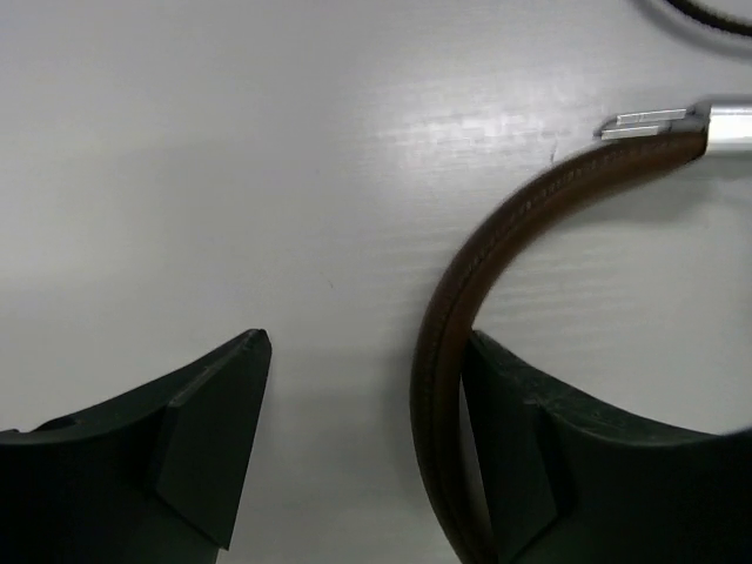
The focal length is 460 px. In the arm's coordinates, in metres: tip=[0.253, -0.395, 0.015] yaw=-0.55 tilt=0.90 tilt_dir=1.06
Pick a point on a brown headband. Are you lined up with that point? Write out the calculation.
Brown headband: at (470, 270)
Going straight down, the gripper lands at: (361, 338)
Error right in the image ≈ 0.033 m
Error up in the image ≈ 0.020 m
Image right, in the arm's axes = (cos(yaw), sin(yaw)) = (cos(-0.55), sin(-0.55)) = (0.853, -0.523)
Image up, in the arm's axes = (-sin(yaw), cos(yaw)) = (0.523, 0.853)
Move = error right · image right + error up · image up = 0.033 · (0.853, -0.523) + 0.020 · (0.523, 0.853) = (0.039, 0.000) m
Goal = tip + move = (0.253, -0.395) + (0.039, 0.000) = (0.292, -0.395) m
Distance to move = √(0.039² + 0.000²) = 0.039 m
Lined up (within 0.02 m)? 0.039 ≥ 0.02, so no
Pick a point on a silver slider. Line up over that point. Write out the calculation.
Silver slider: at (692, 121)
Going straight down, the gripper lands at: (361, 338)
Error right in the image ≈ 0.099 m
Error up in the image ≈ 0.064 m
Image right, in the arm's axes = (cos(yaw), sin(yaw)) = (cos(-0.55), sin(-0.55)) = (0.853, -0.523)
Image up, in the arm's axes = (-sin(yaw), cos(yaw)) = (0.523, 0.853)
Move = error right · image right + error up · image up = 0.099 · (0.853, -0.523) + 0.064 · (0.523, 0.853) = (0.118, 0.003) m
Goal = tip + move = (0.253, -0.395) + (0.118, 0.003) = (0.371, -0.392) m
Distance to move = √(0.118² + 0.003²) = 0.118 m
Lined up before the move (within 0.02 m)? 0.118 ≥ 0.02, so no
